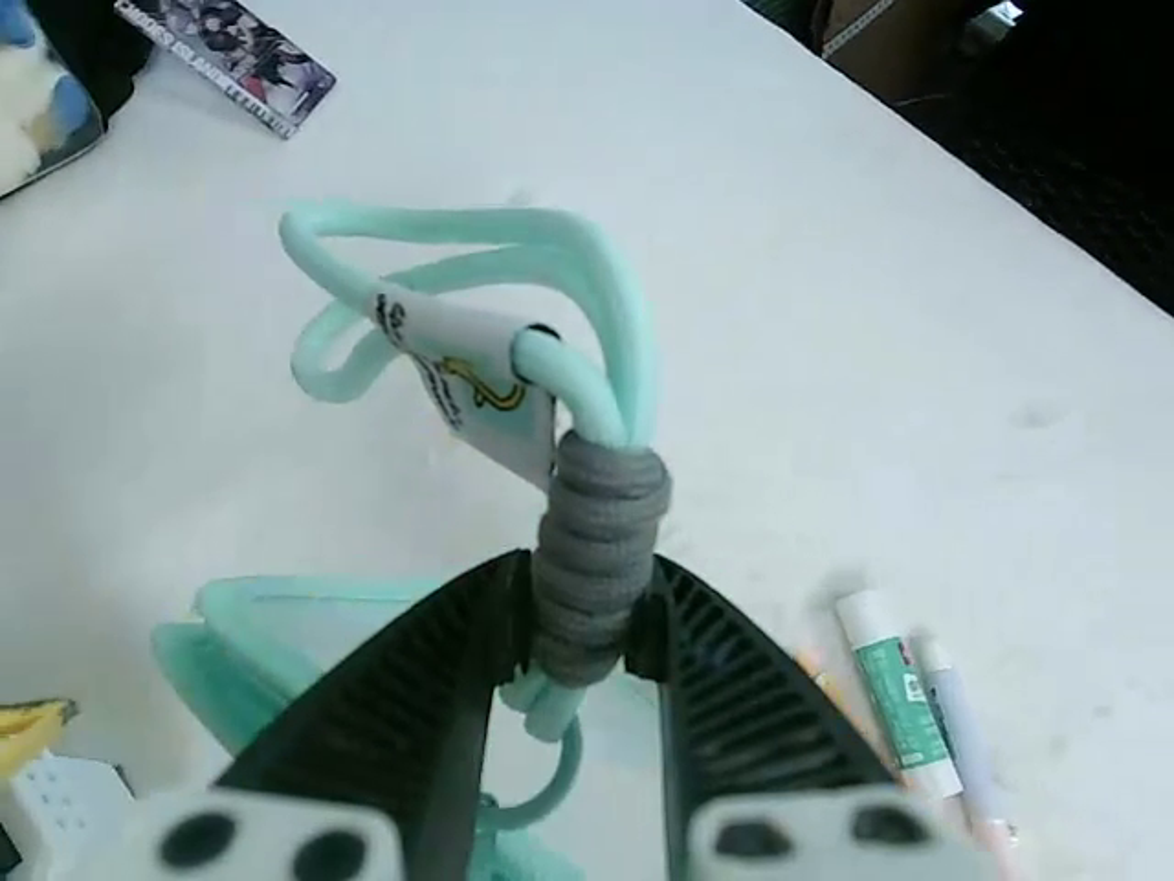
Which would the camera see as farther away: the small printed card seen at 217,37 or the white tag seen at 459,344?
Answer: the small printed card
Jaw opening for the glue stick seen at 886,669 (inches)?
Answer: 0.8 in
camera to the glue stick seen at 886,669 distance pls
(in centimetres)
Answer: 34.3 cm
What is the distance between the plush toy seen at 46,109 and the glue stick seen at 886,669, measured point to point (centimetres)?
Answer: 46.2 cm
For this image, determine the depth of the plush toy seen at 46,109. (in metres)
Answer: 0.394 m
